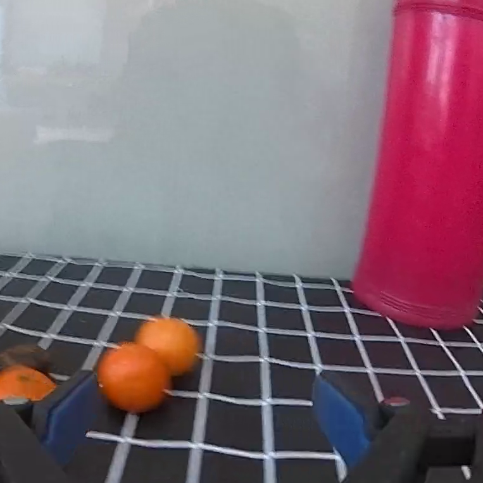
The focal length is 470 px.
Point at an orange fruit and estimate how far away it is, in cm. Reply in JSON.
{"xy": [131, 372], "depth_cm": 25.5}
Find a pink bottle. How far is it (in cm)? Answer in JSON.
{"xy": [445, 163], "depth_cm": 35.5}
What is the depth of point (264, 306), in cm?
40.9
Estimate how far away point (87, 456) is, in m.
0.227
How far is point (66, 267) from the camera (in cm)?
45.3
